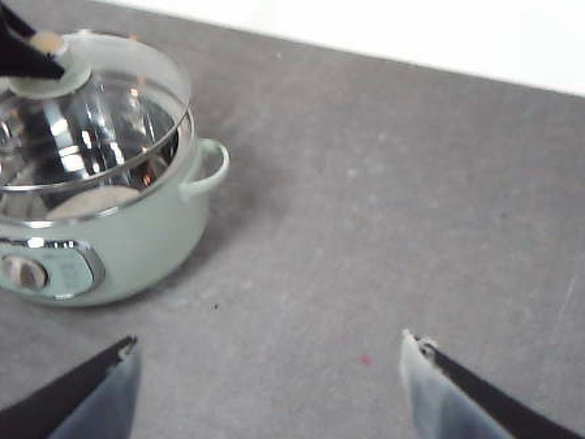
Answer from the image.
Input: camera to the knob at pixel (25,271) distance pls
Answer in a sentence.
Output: Looking through the camera, the knob at pixel (25,271) is about 50.2cm away.
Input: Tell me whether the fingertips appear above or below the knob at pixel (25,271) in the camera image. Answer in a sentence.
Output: In the camera image, the fingertips are below the knob at pixel (25,271).
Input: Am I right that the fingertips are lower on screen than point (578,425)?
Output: No.
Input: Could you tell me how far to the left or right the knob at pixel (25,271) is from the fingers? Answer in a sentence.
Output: The lateral move that lines the hand up with the knob at pixel (25,271) is 21.8cm left.
